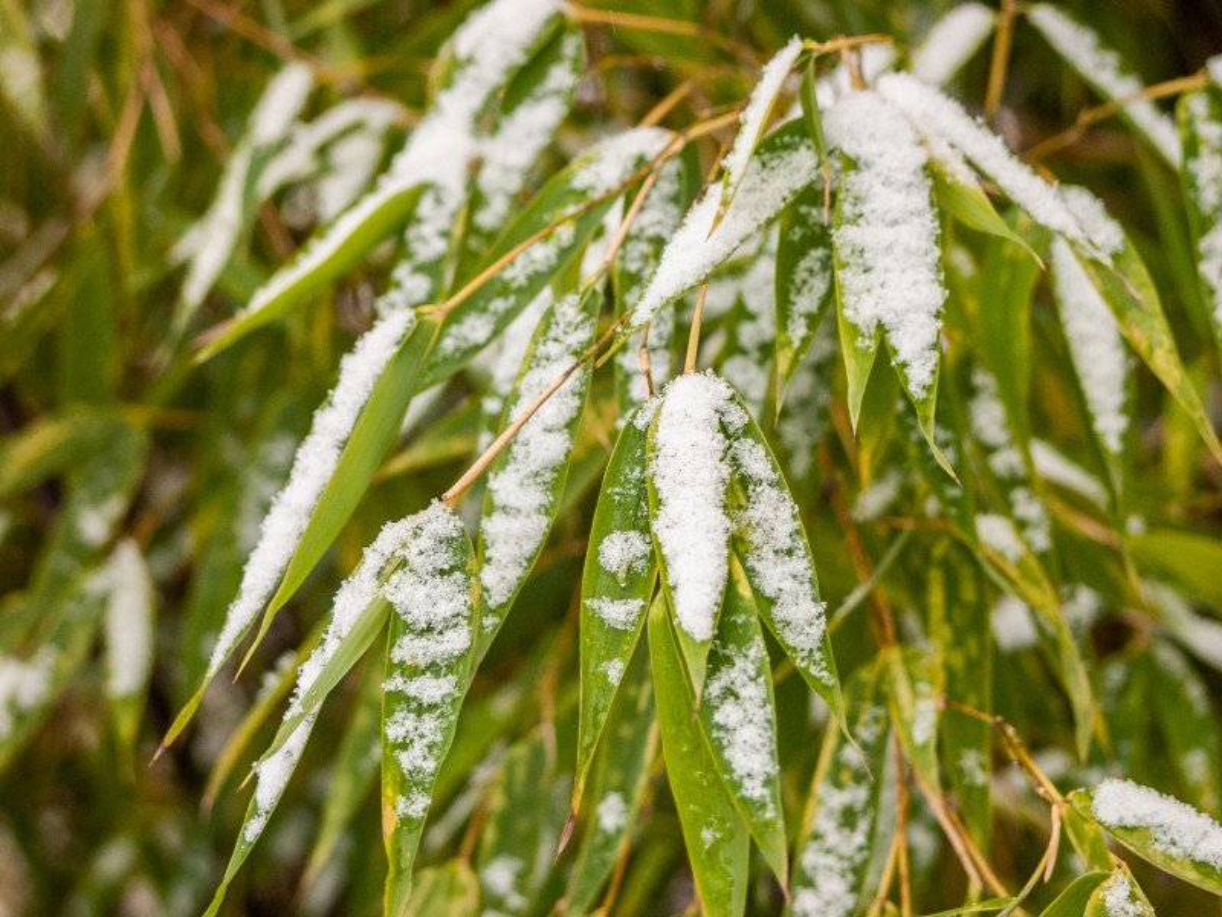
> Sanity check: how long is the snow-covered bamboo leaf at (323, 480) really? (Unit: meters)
I'd put the snow-covered bamboo leaf at (323, 480) at 0.116 m.
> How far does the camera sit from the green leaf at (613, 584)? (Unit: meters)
The camera is 0.291 m from the green leaf at (613, 584).
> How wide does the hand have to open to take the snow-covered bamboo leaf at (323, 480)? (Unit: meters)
Looks like 0.017 m.
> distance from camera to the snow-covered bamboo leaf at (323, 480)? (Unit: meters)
0.313 m from the camera.
